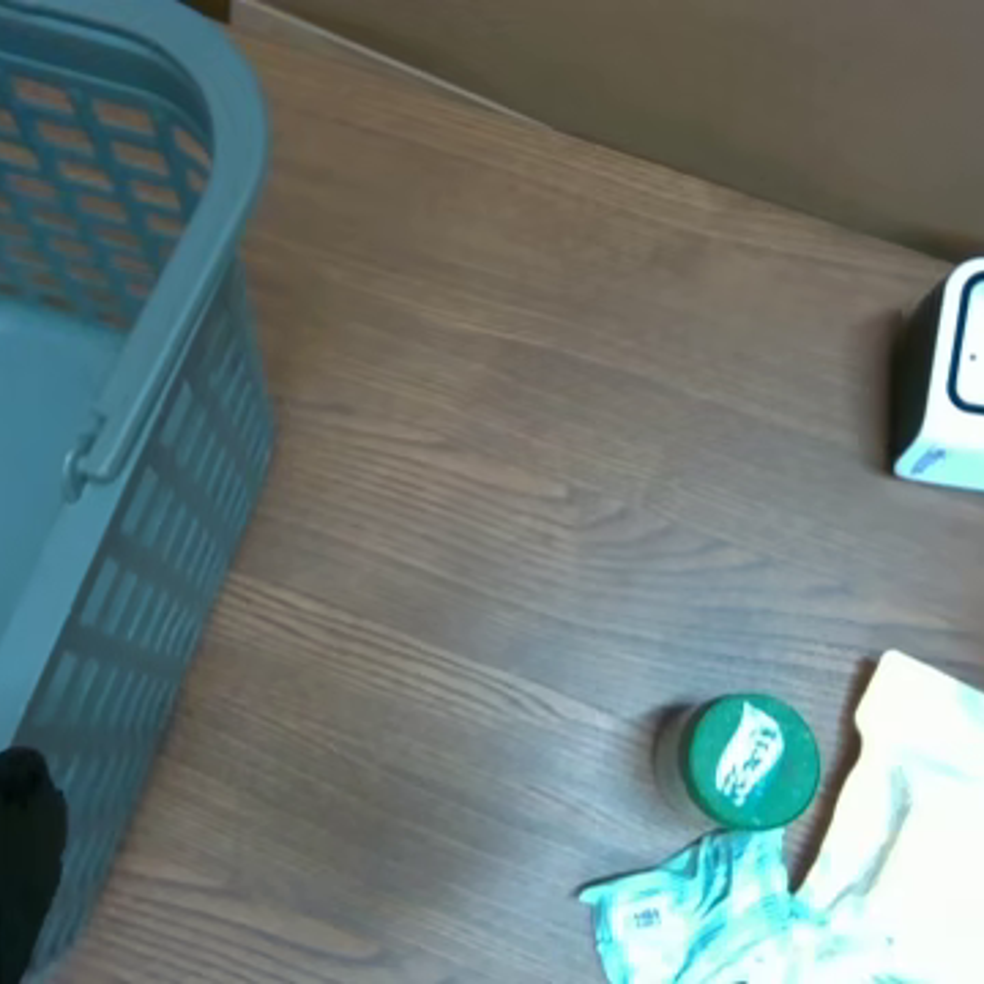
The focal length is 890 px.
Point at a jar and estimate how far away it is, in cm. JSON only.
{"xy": [736, 750], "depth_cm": 43.4}
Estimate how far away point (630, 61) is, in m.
0.58
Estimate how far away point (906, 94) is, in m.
0.52
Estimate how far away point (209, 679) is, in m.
0.52
